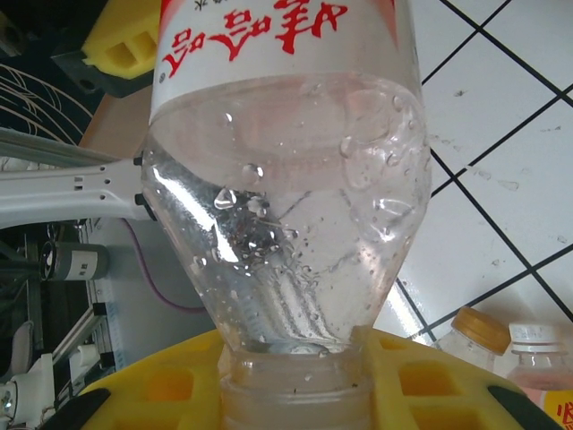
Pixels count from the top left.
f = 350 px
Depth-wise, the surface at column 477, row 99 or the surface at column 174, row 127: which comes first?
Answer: The surface at column 174, row 127
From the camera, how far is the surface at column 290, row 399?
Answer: 6.6 cm
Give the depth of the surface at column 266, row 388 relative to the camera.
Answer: 6.8 cm
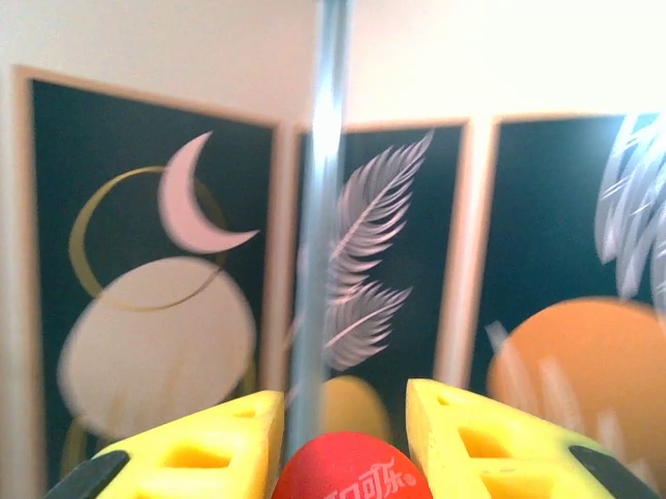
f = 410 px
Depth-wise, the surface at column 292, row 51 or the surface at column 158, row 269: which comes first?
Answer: The surface at column 158, row 269
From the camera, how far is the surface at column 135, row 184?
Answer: 49.8 cm
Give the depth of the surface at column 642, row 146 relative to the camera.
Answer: 38.9 cm
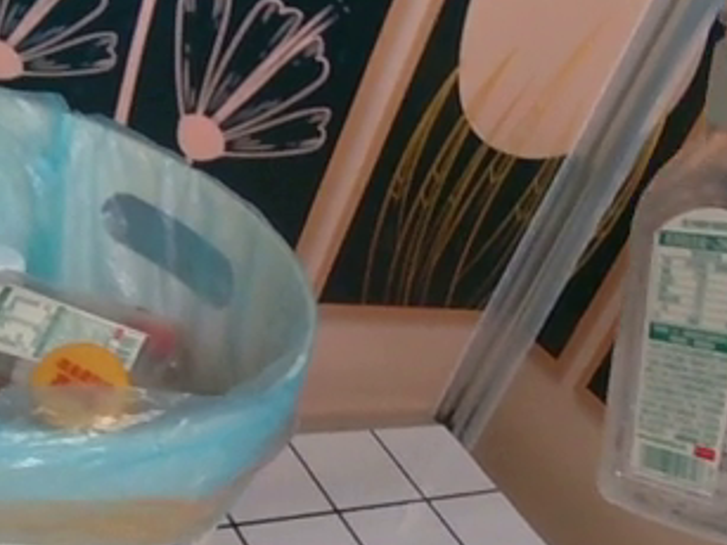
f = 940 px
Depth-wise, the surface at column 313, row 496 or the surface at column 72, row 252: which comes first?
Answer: The surface at column 72, row 252
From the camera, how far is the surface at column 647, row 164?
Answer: 86.0 cm
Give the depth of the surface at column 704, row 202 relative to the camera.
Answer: 25.8 cm
